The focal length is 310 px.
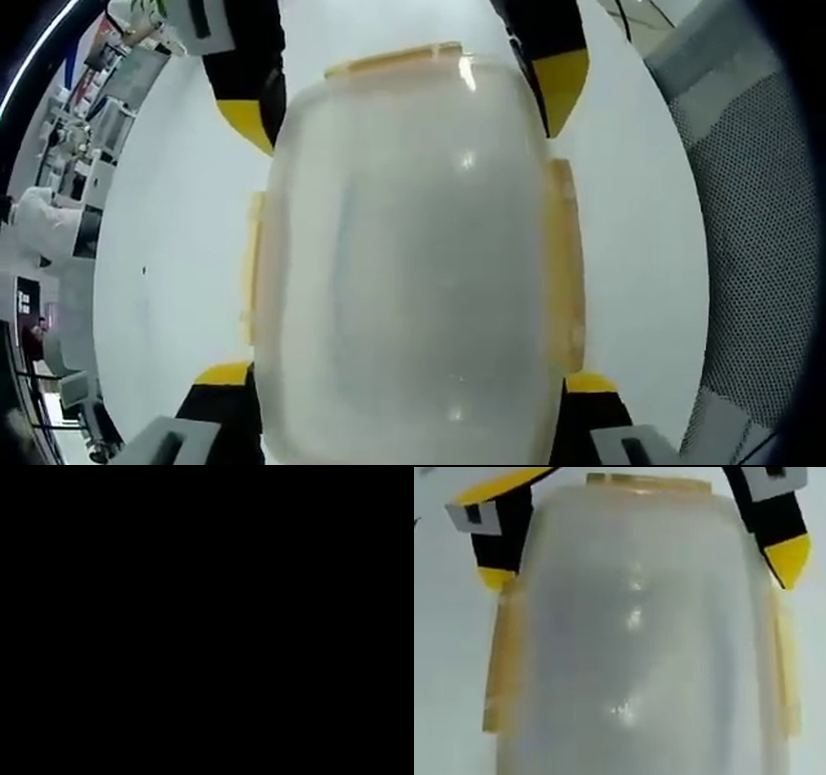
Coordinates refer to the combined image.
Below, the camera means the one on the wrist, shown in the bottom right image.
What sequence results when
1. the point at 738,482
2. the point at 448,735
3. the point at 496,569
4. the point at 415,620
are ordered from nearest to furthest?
the point at 738,482 → the point at 496,569 → the point at 448,735 → the point at 415,620

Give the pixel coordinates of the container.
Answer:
(640, 688)

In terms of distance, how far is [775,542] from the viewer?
0.344 ft

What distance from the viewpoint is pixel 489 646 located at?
185 mm

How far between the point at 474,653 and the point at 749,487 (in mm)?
177

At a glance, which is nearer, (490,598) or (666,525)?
(666,525)

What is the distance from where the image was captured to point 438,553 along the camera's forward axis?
0.702 feet

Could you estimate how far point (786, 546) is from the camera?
0.346 feet

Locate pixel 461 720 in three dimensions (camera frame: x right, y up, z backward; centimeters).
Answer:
(-10.0, -5.9, -16.7)

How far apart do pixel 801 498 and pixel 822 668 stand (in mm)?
170

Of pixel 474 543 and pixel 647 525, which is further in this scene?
pixel 647 525

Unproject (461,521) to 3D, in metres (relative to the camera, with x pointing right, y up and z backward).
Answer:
(-0.066, 0.044, -0.113)

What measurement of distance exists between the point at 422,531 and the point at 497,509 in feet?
0.58

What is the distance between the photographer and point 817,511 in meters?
0.24

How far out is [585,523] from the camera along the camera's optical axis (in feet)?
0.57

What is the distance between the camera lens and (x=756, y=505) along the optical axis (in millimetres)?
94

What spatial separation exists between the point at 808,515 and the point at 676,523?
6.18 inches

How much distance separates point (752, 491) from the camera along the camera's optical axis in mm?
87
